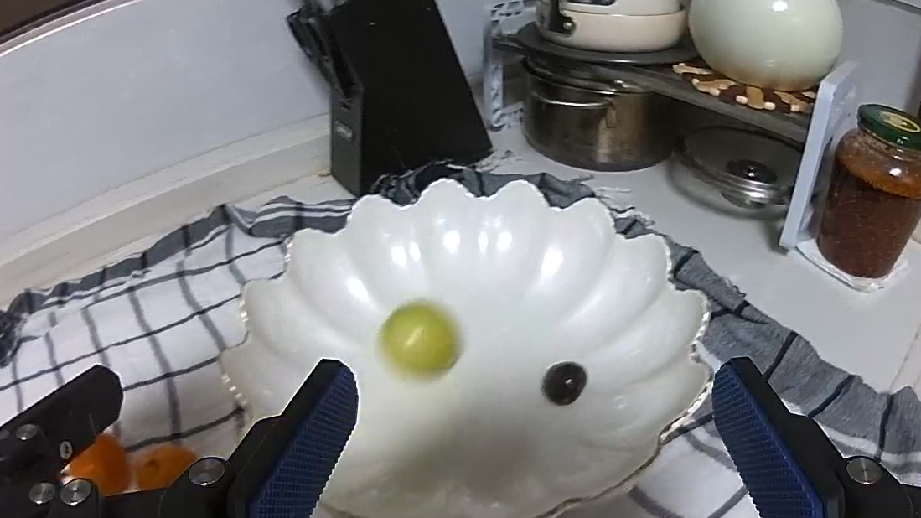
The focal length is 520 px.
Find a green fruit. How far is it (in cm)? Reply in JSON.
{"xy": [421, 339], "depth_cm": 30.9}
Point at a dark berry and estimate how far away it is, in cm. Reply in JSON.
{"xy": [566, 380], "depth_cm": 29.6}
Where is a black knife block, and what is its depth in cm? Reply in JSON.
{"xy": [402, 104], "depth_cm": 49.2}
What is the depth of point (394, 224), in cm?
39.1
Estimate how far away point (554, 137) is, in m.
0.582
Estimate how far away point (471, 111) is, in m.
0.555
